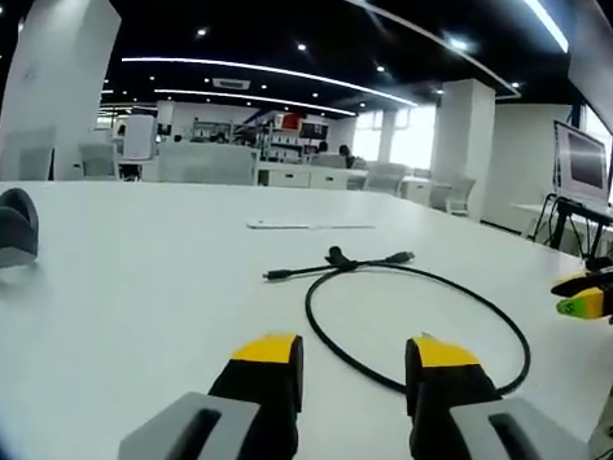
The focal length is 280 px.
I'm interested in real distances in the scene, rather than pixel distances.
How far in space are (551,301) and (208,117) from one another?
6.797m

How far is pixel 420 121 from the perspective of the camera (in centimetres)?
537.7

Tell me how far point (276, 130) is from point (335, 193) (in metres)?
5.044

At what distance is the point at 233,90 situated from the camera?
5.711 m

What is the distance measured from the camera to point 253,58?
433.2 centimetres

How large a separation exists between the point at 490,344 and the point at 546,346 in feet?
0.232

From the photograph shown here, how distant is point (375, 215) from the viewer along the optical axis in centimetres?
77.5

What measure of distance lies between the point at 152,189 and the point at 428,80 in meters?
5.116

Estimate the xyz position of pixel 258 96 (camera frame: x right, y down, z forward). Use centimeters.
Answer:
(-123.8, -314.0, 593.4)

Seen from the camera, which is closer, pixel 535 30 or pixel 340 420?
pixel 340 420

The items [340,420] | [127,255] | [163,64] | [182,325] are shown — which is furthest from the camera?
[163,64]

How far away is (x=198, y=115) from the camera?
19.006 ft

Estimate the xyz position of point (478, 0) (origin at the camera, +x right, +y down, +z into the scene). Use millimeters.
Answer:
(1643, -2299, 1581)

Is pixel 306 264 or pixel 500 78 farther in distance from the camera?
pixel 500 78

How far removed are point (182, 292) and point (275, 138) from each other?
19.147ft

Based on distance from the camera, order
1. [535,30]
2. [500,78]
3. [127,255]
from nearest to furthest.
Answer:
[127,255] → [535,30] → [500,78]

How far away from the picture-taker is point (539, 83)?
8.713ft

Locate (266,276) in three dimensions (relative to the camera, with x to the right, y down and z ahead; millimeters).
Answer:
(-49, 56, 326)

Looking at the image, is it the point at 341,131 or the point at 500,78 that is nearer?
the point at 500,78

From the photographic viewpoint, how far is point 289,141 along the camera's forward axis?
5714mm

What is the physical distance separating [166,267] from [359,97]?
250.89 inches

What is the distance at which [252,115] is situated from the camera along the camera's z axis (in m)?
6.097

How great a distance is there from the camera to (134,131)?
1965mm
